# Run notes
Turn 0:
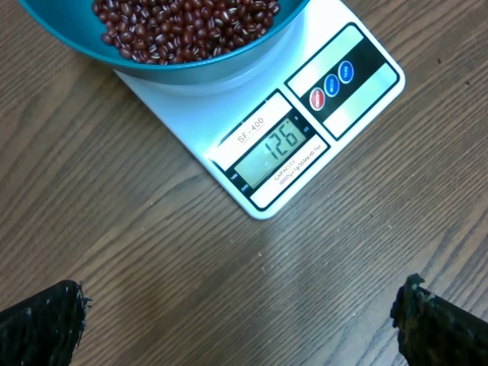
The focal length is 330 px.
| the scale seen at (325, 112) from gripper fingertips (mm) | 169 |
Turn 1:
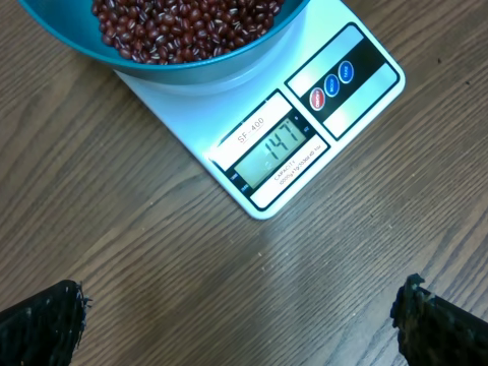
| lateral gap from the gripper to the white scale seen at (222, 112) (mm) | 15 to the left |
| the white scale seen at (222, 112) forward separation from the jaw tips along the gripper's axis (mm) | 154 |
